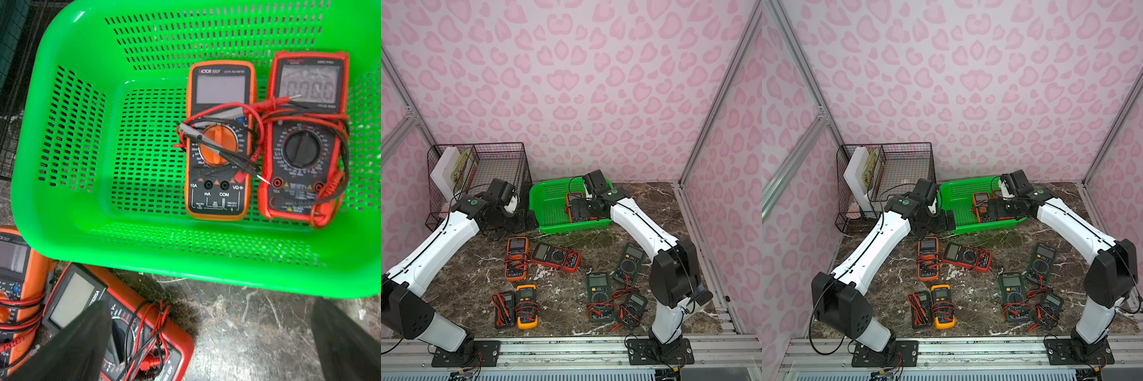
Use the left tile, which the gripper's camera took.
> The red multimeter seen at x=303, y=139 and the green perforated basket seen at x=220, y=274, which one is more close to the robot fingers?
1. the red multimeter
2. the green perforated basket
2
